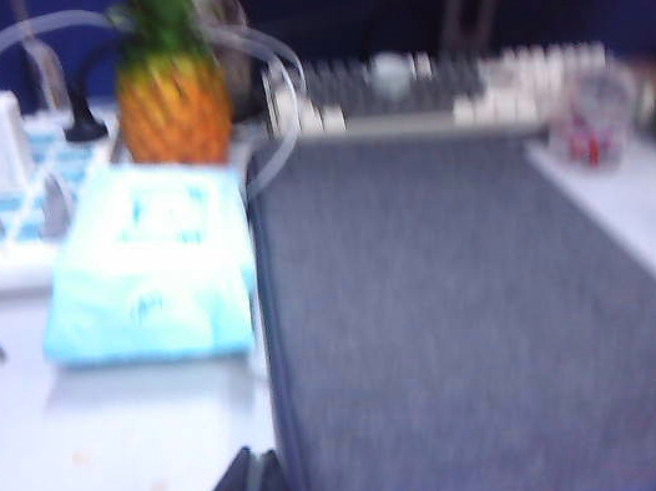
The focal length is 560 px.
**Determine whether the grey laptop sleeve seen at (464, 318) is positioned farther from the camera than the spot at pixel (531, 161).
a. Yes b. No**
b

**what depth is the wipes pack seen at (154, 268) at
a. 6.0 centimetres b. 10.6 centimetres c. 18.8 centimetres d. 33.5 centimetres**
d

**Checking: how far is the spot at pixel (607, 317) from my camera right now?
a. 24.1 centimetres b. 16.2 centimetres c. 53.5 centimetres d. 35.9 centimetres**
d

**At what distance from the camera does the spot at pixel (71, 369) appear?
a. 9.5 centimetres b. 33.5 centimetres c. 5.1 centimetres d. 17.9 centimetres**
b

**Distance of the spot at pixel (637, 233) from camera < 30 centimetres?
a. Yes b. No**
b

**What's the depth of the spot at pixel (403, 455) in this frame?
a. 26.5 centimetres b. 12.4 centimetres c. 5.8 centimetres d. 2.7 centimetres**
a

